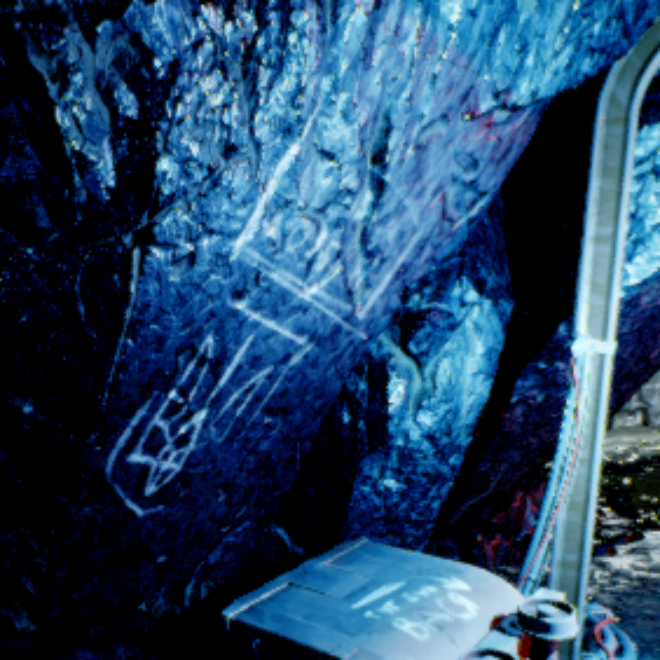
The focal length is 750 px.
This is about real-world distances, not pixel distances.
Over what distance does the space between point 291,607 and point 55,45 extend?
2720mm

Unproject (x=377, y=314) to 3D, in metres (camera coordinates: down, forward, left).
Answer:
(-0.05, 4.42, -0.23)

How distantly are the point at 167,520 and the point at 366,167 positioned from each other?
2.02 meters

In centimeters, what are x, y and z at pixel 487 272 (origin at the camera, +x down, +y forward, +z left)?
(-29, 484, -89)

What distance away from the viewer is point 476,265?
4.76 metres

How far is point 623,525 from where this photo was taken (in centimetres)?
907

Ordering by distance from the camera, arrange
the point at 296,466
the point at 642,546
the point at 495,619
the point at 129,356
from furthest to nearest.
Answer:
the point at 642,546 > the point at 296,466 > the point at 495,619 > the point at 129,356

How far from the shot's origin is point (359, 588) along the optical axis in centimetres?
394

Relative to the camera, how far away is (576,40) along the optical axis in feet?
13.5

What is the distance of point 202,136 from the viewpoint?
287cm

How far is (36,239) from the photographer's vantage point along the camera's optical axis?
9.20 ft

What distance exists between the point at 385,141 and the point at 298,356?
1.10 m

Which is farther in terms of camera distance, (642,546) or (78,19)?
(642,546)

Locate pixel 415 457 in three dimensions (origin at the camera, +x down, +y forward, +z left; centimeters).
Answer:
(80, 465, -49)

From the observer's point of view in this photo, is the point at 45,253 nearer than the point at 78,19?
No

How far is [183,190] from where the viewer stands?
2.91 meters

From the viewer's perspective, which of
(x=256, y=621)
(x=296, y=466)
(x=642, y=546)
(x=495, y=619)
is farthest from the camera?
(x=642, y=546)

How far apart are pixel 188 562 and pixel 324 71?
2730mm

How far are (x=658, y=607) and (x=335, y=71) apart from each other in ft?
15.6

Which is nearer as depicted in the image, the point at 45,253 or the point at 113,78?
the point at 113,78

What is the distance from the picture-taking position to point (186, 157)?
2.85 metres

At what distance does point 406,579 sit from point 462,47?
101 inches

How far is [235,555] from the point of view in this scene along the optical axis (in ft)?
15.4
